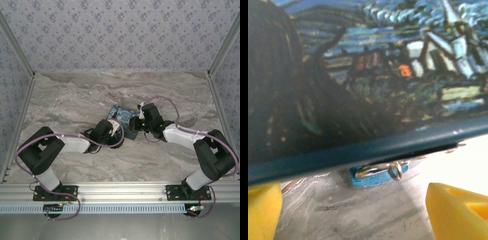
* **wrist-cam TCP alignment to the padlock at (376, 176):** Right by 1.1 cm and up by 0.5 cm
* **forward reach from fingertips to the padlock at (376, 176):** 0.7 cm
